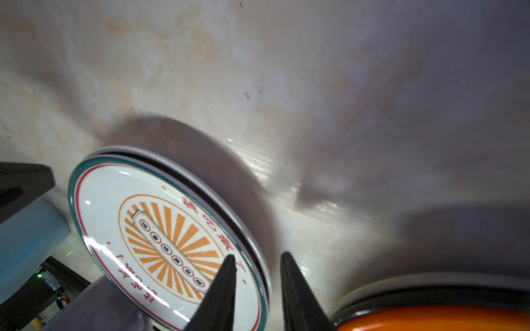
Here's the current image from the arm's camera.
Measure how far the orange-sunburst white plate at pixel [159, 244] is from the gripper's fingertips. In cm, please. Roughly is fine. Answer in a sentence.
The orange-sunburst white plate at pixel [159, 244] sits 11 cm from the gripper's fingertips.
Please say if the orange plate at pixel [433, 319] is on the left or right of the tool. Answer in a sentence.
In this image, the orange plate at pixel [433, 319] sits on the gripper's right.
How far from the camera would you say the orange plate at pixel [433, 319] is, in cm? Roughly is fine. Answer in a sentence.
The camera sees the orange plate at pixel [433, 319] at a depth of 7 cm.
